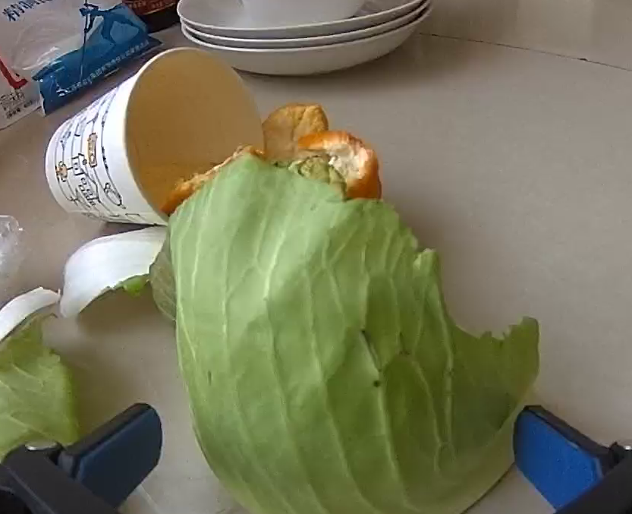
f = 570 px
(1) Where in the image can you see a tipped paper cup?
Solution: x=143, y=139
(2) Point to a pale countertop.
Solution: x=537, y=162
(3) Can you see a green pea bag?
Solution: No.
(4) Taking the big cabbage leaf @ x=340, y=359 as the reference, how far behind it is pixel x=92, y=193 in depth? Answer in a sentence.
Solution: The extra depth of pixel x=92, y=193 over the big cabbage leaf @ x=340, y=359 is 10.5 centimeters.
